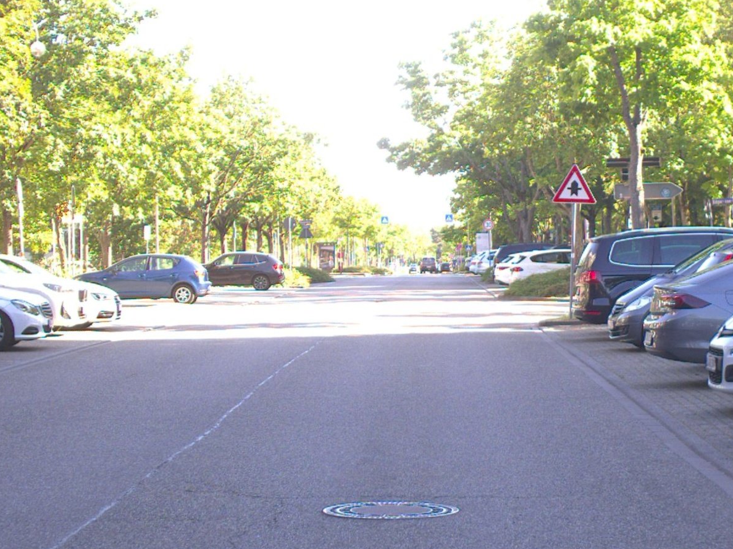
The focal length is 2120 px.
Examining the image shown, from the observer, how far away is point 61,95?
59672 millimetres

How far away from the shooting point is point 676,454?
15.7 meters

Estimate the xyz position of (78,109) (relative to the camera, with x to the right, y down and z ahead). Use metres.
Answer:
(-8.16, -4.64, 60.21)

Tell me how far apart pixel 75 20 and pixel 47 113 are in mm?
7935

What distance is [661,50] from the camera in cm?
4214

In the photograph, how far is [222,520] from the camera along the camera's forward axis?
12.0 m

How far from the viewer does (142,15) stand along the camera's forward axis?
61091 mm

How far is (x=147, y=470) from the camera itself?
48.7 ft

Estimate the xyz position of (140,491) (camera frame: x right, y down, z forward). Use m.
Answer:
(-1.43, 1.37, 13.42)

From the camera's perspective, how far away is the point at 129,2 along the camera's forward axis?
60306mm

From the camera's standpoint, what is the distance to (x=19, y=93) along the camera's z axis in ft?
174

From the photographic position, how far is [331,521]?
1183 cm

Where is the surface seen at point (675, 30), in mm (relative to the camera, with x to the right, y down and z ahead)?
(6195, -4867, 42249)

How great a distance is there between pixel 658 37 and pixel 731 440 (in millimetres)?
25503

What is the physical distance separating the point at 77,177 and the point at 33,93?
10.3 metres
